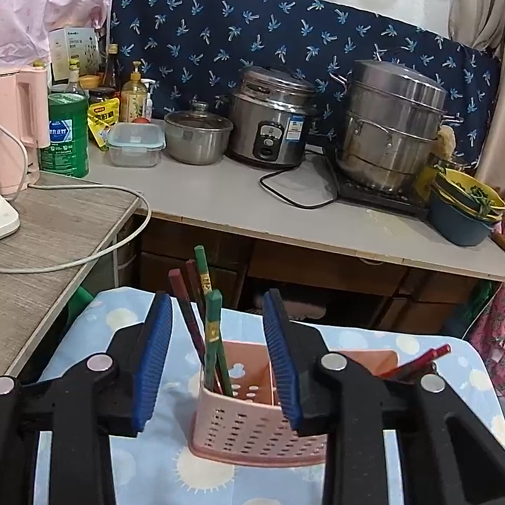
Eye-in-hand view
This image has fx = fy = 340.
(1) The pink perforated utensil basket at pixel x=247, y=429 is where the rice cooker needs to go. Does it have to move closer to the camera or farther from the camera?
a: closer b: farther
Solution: a
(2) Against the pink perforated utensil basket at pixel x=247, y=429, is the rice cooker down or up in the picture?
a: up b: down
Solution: a
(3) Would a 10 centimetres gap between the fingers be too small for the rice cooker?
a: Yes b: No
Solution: a
